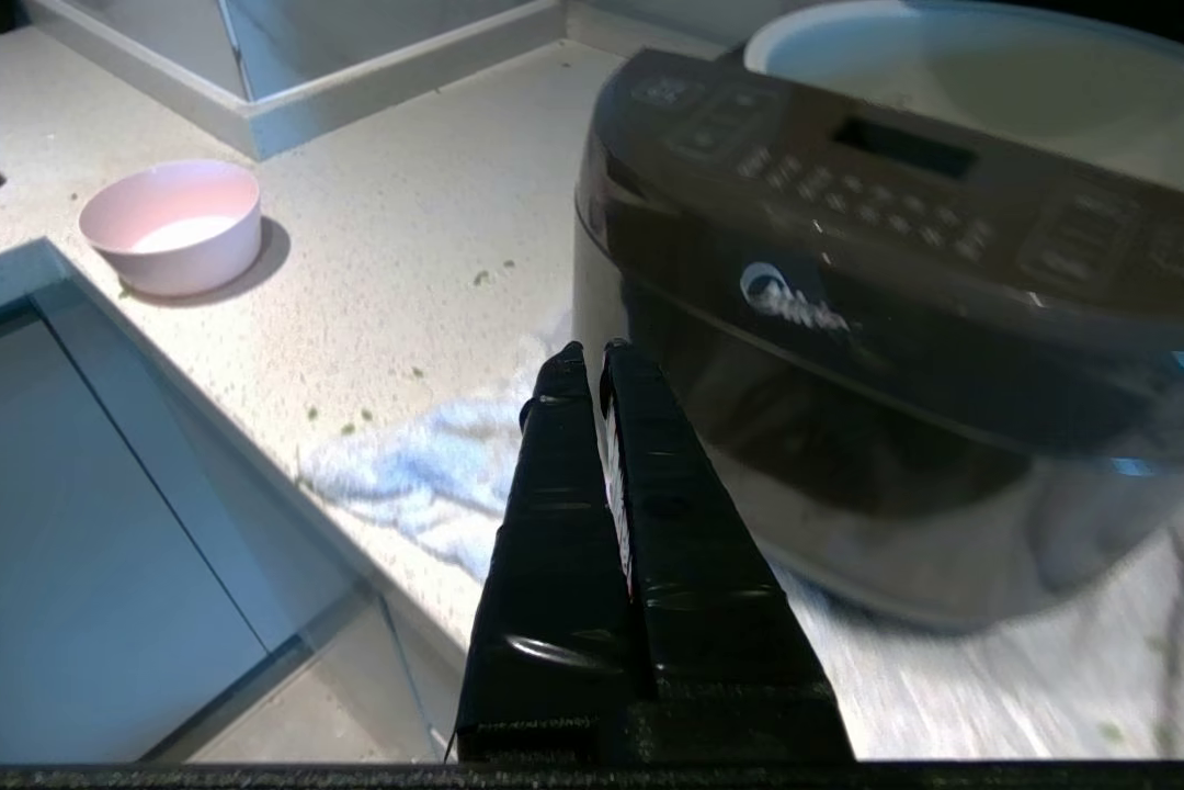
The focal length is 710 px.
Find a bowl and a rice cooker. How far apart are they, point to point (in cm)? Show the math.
Bowl: pixel (169, 223), depth ~ 53.2 cm
Rice cooker: pixel (914, 256), depth ~ 18.9 cm
Gap in the image plane ~ 39.9 cm
Depth gap = 53.2 - 18.9 = 34.3 cm
Distance = sqrt(gap in the image plane**2 + depth gap**2) = sqrt(39.9**2 + 34.3**2) = 52.6 cm
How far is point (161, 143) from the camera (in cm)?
63.7
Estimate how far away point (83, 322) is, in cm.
60.1
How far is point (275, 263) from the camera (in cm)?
51.4
